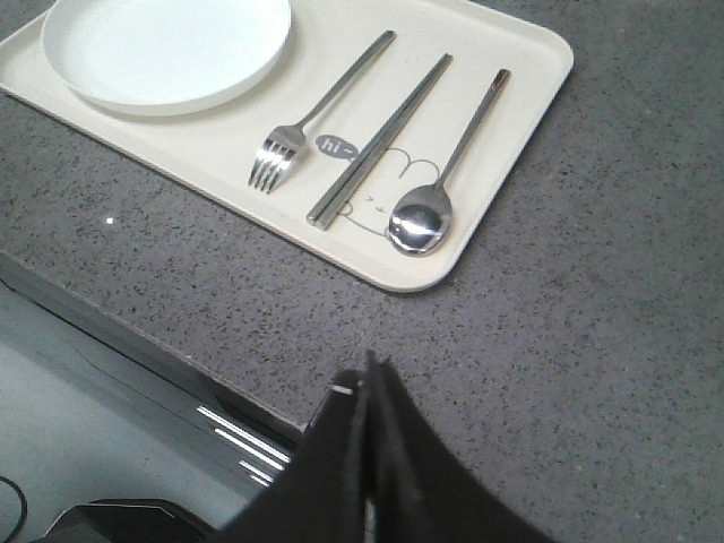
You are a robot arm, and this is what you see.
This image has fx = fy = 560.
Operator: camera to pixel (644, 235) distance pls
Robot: Approximately 0.350 metres
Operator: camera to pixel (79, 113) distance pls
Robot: Approximately 0.396 metres
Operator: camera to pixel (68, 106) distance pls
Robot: Approximately 0.398 metres
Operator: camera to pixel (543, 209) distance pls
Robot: Approximately 0.359 metres
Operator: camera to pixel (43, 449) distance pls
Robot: Approximately 1.105 metres
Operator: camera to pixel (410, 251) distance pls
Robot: Approximately 0.339 metres
